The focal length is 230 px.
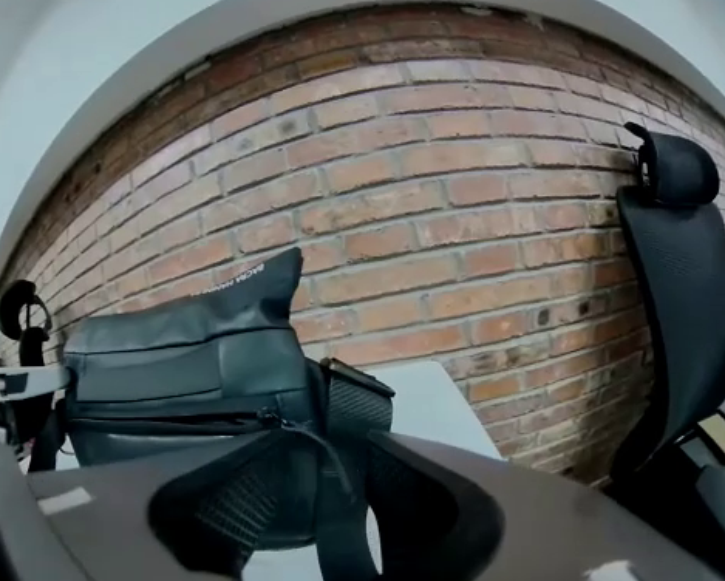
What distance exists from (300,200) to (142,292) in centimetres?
41.6

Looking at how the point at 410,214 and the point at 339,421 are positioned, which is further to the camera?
the point at 410,214

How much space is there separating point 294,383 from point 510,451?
1.878 feet

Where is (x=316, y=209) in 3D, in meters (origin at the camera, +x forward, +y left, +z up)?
(0.376, 0.074, 0.136)

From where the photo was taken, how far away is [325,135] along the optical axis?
36.2 cm

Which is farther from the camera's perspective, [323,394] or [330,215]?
[330,215]

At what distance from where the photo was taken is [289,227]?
380 mm

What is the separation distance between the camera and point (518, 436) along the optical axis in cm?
41.3

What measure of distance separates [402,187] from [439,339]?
0.851 ft

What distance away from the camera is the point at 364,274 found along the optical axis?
1.267 feet

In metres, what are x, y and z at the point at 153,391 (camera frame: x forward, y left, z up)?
(0.118, 0.148, -0.070)

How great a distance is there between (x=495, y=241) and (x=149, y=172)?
0.702 m

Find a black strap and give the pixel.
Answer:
(343, 561)

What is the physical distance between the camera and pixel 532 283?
38.3 centimetres

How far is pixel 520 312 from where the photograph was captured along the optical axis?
1.271 ft

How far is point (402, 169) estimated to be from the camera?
1.207 feet

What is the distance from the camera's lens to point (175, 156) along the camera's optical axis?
0.362m

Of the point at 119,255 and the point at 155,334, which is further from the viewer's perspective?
the point at 119,255
